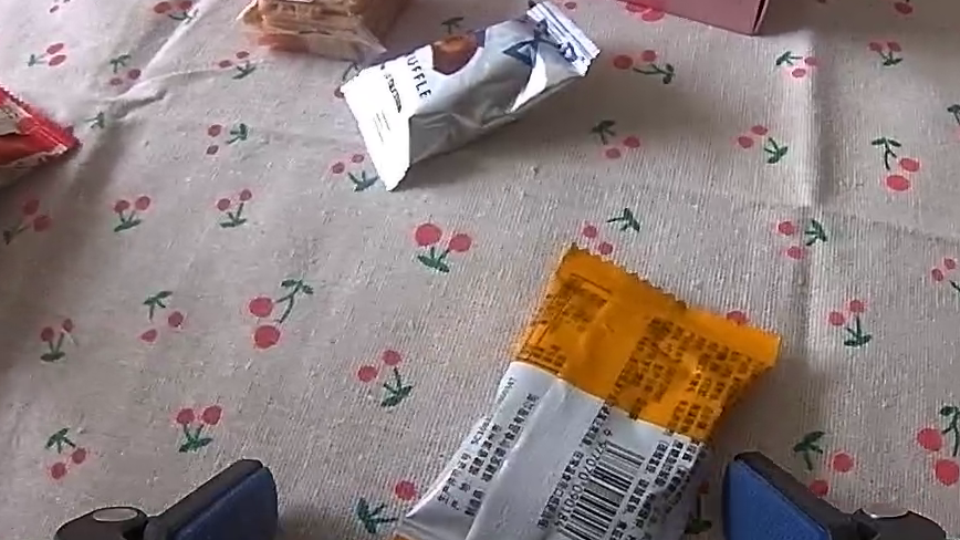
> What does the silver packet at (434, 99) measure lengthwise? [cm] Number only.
6.2
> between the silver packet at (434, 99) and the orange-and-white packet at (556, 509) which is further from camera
silver packet
